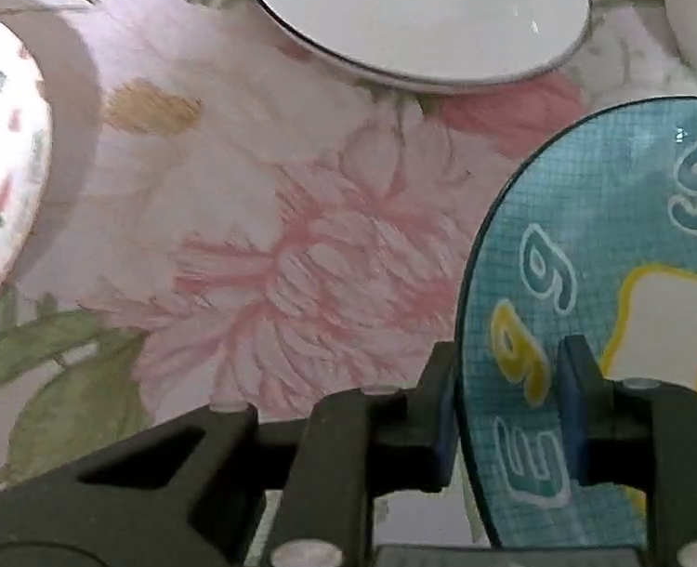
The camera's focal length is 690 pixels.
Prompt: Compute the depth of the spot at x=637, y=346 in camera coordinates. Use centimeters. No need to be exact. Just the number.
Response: 19

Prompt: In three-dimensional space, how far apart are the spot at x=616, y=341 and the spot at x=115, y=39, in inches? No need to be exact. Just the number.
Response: 11

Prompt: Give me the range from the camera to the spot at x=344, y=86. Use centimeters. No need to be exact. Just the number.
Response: 34

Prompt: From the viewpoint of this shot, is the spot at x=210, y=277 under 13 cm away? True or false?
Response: False.

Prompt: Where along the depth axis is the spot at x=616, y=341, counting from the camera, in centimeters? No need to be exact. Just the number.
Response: 19

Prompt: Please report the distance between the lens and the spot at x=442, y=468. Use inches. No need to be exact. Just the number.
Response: 4

